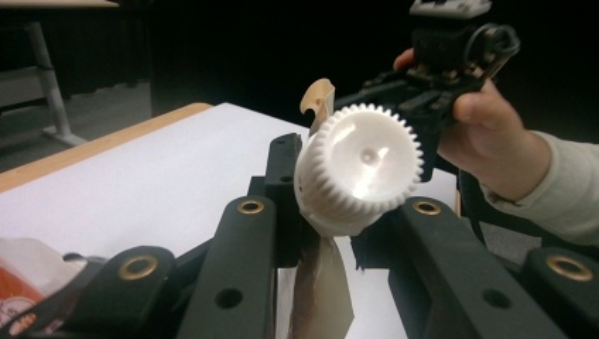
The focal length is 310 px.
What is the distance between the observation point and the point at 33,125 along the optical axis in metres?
1.733

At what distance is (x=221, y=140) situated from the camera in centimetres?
54.9

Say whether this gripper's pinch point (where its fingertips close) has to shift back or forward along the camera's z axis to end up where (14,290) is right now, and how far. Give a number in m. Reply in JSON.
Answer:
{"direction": "forward", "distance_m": 0.097}

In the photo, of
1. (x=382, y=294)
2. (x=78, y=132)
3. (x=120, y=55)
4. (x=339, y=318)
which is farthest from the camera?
(x=120, y=55)

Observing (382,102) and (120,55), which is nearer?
(382,102)

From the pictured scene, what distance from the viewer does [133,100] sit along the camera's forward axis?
7.090 feet

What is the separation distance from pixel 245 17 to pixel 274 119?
66.1cm

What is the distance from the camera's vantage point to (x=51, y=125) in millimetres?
1745

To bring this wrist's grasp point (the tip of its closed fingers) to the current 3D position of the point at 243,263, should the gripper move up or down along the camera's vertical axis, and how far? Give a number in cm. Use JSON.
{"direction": "down", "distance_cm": 2.2}

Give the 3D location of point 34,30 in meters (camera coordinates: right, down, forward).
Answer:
(-1.174, -0.618, 1.351)

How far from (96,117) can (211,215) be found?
1.933 meters

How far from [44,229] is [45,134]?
5.738ft

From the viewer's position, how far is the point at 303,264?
92 millimetres

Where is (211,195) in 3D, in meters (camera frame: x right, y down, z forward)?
(-0.118, 0.035, 0.411)

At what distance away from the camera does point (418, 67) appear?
0.283 m

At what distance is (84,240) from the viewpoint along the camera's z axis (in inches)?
12.49

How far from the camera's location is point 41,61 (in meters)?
1.421

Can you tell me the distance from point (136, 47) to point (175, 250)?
2.467 metres

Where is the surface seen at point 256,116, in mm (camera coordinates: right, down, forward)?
(-93, -115, 661)

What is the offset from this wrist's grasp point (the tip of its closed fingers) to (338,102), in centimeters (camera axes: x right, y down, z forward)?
(2.7, -5.0, 14.3)

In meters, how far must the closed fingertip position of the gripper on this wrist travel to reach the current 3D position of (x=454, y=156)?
0.237

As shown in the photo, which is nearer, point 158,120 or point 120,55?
point 158,120

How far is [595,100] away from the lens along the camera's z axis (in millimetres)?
773

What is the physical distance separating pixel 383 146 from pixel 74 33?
2.491 metres

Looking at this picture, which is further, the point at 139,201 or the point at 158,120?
the point at 158,120

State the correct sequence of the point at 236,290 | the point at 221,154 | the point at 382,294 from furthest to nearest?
the point at 221,154, the point at 382,294, the point at 236,290

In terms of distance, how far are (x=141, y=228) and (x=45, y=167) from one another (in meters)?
0.211
